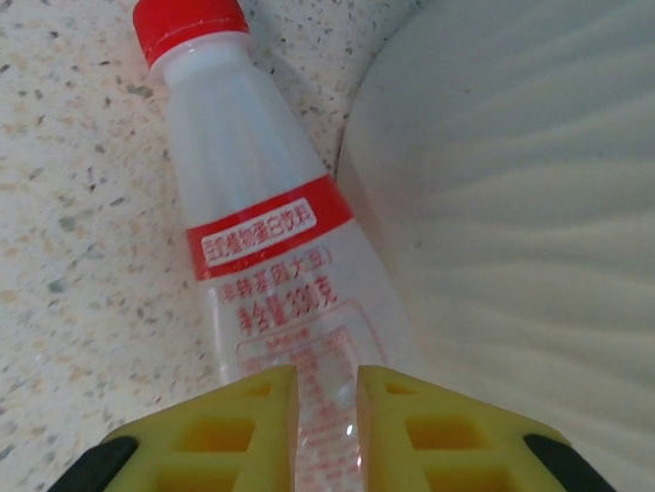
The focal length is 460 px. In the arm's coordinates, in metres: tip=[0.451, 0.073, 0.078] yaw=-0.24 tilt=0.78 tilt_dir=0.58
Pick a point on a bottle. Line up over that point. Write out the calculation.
Bottle: at (294, 289)
Going straight down, the gripper lands at: (217, 341)
Error right in the picture ≈ 0.001 m
Error up in the picture ≈ 0.019 m
Picture right, in the arm's axes = (cos(yaw), sin(yaw)) = (cos(-0.24), sin(-0.24)) = (0.971, -0.238)
Picture up, in the arm's axes = (-sin(yaw), cos(yaw)) = (0.238, 0.971)
Move = error right · picture right + error up · picture up = 0.001 · (0.971, -0.238) + 0.019 · (0.238, 0.971) = (0.005, 0.018) m
Goal = tip + move = (0.451, 0.073) + (0.005, 0.018) = (0.456, 0.091) m
Length of the move = √(0.005² + 0.018²) = 0.019 m
Already lined up (within 0.02 m)? 0.019 < 0.02, so yes
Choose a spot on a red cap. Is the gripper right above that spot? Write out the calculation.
Red cap: at (183, 9)
Going straight down, the gripper lands at: (217, 341)
Error right in the picture ≈ -0.021 m
Error up in the picture ≈ 0.093 m
Picture right, in the arm's axes = (cos(yaw), sin(yaw)) = (cos(-0.24), sin(-0.24)) = (0.971, -0.238)
Picture up, in the arm's axes = (-sin(yaw), cos(yaw)) = (0.238, 0.971)
Move = error right · picture right + error up · picture up = -0.021 · (0.971, -0.238) + 0.093 · (0.238, 0.971) = (0.002, 0.095) m
Goal = tip + move = (0.451, 0.073) + (0.002, 0.095) = (0.453, 0.168) m
Length of the move = √(0.002² + 0.095²) = 0.095 m
Lined up (within 0.02 m)? 0.095 ≥ 0.02, so no
